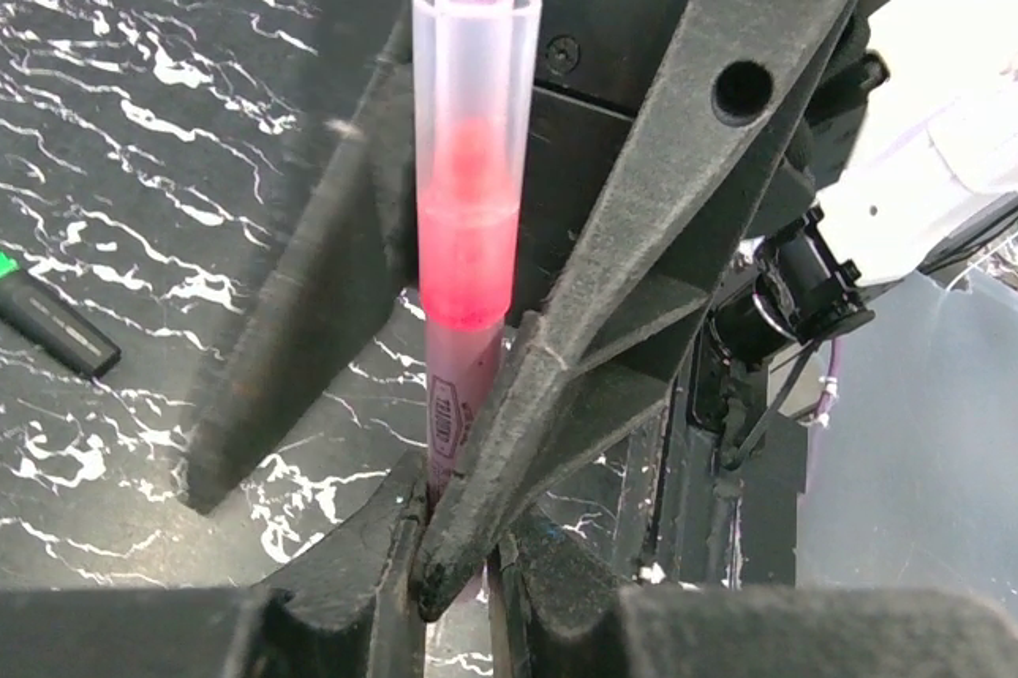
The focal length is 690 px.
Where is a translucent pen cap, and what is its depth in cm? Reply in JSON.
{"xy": [473, 51], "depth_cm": 7.0}
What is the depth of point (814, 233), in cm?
46.3
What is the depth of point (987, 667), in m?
0.032
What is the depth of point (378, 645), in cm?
6.3
